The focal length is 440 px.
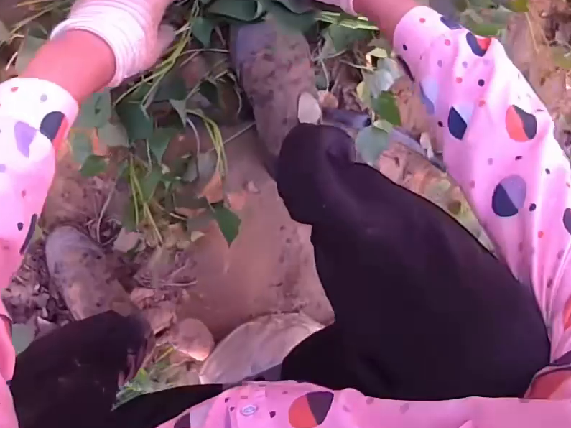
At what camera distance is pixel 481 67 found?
1.069ft

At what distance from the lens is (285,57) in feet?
1.66

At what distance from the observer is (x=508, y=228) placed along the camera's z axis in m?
0.28

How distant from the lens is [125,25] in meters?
0.31

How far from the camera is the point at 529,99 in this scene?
1.099 feet

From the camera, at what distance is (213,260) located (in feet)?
2.35

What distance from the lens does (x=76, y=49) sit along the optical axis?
0.920 feet

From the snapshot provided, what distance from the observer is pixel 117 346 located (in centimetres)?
50.5
